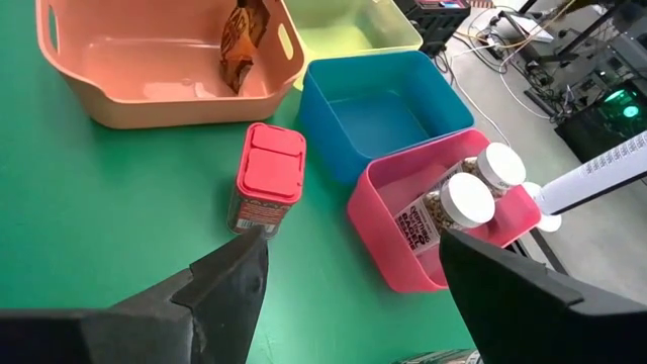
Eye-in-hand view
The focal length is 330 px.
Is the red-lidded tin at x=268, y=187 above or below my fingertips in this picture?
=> above
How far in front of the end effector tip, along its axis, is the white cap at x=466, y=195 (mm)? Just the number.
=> 147
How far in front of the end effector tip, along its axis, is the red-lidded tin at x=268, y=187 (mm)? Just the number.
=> 122
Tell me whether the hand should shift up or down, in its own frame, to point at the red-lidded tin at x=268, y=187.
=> down
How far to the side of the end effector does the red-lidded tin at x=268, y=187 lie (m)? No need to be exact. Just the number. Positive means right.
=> -0.05
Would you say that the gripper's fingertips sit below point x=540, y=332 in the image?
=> no
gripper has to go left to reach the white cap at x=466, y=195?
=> no
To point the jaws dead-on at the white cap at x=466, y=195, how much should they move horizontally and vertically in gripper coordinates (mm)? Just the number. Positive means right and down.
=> (100, 46)
